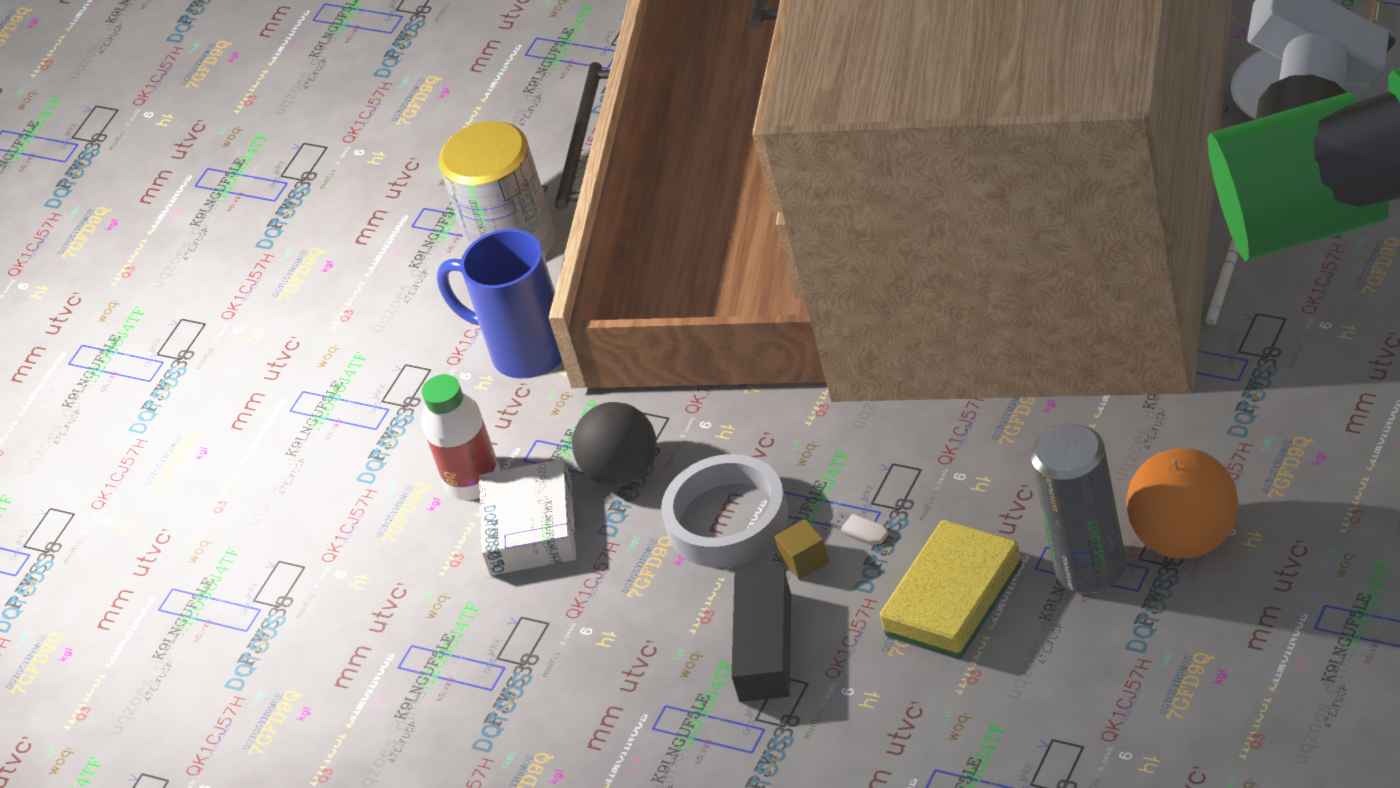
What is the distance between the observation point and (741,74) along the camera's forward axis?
11.281 feet

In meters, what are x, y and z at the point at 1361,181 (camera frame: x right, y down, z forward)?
(0.445, -0.143, 2.734)

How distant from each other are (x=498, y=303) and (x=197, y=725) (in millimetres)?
410

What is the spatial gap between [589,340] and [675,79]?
0.359 meters

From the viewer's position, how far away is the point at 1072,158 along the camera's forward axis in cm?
293.5

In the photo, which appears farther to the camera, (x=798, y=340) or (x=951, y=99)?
(x=798, y=340)

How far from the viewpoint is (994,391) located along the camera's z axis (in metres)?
3.130

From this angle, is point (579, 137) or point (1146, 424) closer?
point (1146, 424)

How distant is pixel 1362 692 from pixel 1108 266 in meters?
0.375

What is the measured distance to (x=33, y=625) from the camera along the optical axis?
3.173 meters

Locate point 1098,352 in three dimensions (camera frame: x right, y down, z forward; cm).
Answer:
(30.2, -3.1, 308.0)

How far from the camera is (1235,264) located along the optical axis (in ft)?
10.441

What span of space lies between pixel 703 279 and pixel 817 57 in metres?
0.318

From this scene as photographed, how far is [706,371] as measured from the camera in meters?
3.185

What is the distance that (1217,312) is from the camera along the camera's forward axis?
3.142 meters

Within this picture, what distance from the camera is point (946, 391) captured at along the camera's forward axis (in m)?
3.138

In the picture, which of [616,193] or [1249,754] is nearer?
[1249,754]
